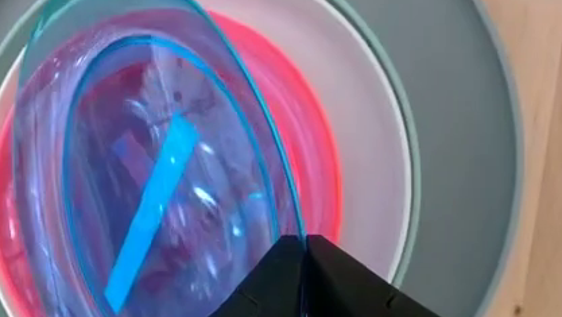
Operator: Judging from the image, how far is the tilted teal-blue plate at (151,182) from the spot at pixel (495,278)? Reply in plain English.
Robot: In the real scene, the tilted teal-blue plate at (151,182) and the spot at pixel (495,278) are separated by 13.6 cm, point to point.
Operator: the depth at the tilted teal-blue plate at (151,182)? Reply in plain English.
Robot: The tilted teal-blue plate at (151,182) is at a depth of 16.2 cm.
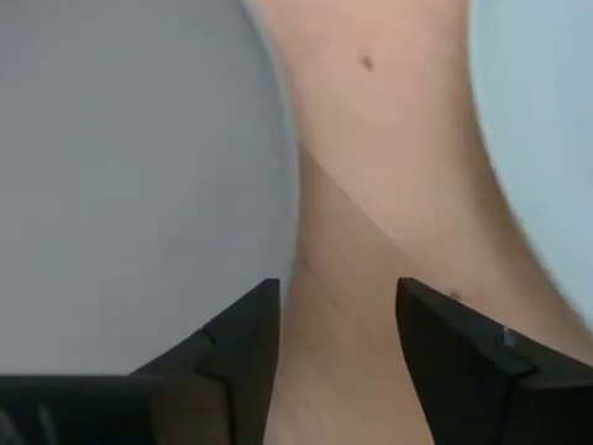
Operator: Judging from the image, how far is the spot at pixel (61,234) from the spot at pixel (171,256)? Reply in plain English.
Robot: In the real scene, the spot at pixel (61,234) and the spot at pixel (171,256) are separated by 4.7 cm, point to point.
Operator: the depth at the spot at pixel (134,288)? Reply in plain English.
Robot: The spot at pixel (134,288) is at a depth of 14.2 cm.
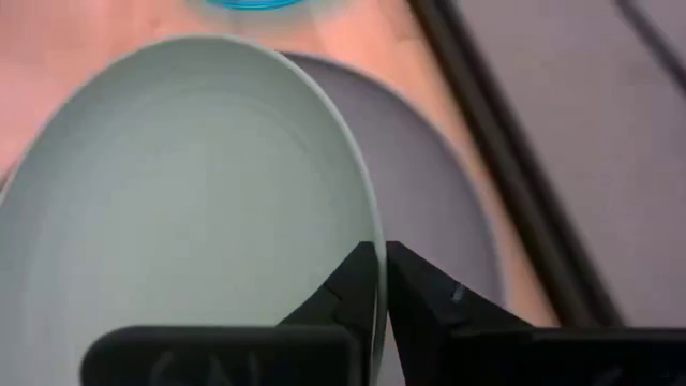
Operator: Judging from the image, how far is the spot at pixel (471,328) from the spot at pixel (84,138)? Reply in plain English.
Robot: In the real scene, the spot at pixel (471,328) and the spot at pixel (84,138) are separated by 16.2 cm, point to point.
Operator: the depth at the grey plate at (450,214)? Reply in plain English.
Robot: The grey plate at (450,214) is at a depth of 17.1 cm.
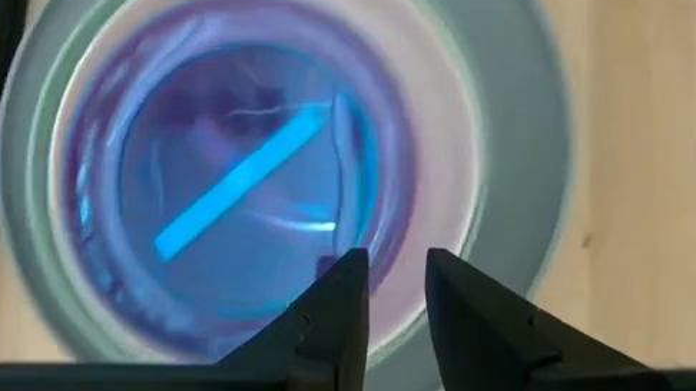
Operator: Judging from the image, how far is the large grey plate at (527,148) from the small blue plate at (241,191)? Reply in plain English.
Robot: In the real scene, the large grey plate at (527,148) and the small blue plate at (241,191) are separated by 12.9 cm, point to point.
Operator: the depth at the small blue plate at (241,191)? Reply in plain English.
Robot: The small blue plate at (241,191) is at a depth of 21.5 cm.
